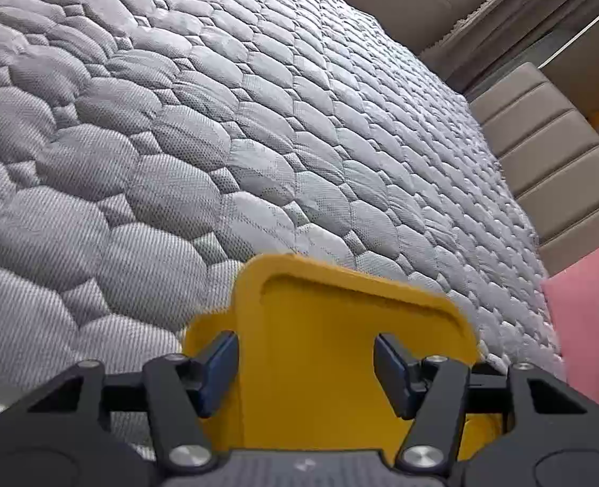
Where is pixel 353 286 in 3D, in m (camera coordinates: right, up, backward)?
(0.031, -0.025, -0.227)

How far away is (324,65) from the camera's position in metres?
0.627

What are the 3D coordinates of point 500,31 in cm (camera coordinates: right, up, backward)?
(108.6, 115.6, -173.3)

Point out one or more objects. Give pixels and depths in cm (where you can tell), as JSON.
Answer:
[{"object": "beige padded headboard", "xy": [545, 154], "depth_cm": 101.9}, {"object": "grey quilted mattress", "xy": [119, 128], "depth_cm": 27.9}, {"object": "yellow plastic box", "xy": [332, 314]}]

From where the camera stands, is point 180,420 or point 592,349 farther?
point 592,349

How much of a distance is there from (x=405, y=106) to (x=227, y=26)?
0.425 m

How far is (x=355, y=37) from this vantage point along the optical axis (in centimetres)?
87.1

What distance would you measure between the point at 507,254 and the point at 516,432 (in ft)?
2.374

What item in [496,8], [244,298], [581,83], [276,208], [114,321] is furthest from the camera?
[496,8]

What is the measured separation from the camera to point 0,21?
244 mm

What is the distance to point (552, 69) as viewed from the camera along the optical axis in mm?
1218

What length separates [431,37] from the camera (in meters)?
1.877

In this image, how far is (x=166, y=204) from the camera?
26.9cm

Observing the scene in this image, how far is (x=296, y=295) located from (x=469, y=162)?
0.798m

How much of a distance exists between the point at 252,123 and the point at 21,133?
0.230m

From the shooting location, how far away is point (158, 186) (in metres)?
0.273

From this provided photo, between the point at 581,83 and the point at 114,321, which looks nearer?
the point at 114,321

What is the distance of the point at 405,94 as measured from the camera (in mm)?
830
